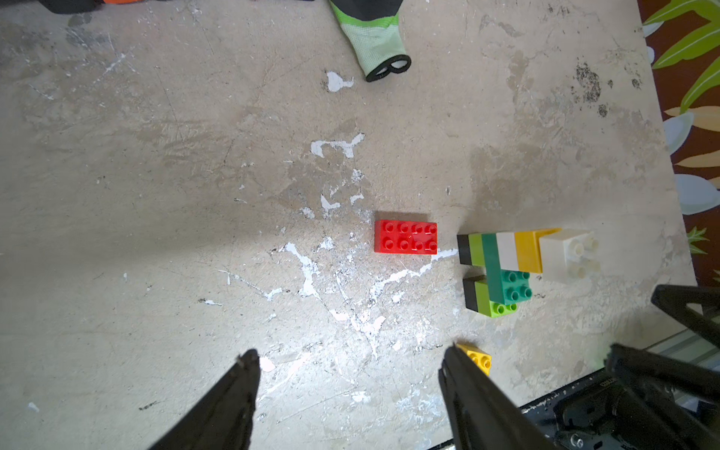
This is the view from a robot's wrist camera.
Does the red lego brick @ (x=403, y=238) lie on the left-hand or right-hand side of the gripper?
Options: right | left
right
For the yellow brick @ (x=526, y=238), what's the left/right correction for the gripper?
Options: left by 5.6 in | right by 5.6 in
right by 5.6 in
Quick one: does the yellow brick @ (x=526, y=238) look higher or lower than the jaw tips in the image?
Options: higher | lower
higher
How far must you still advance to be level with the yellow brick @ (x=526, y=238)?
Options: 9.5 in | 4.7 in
4.7 in
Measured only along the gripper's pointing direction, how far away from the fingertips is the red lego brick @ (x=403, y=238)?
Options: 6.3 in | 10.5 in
6.3 in
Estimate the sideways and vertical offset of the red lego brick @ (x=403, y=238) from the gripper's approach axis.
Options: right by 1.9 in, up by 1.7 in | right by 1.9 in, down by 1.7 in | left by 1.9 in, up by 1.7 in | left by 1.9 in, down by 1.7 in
right by 1.9 in, down by 1.7 in
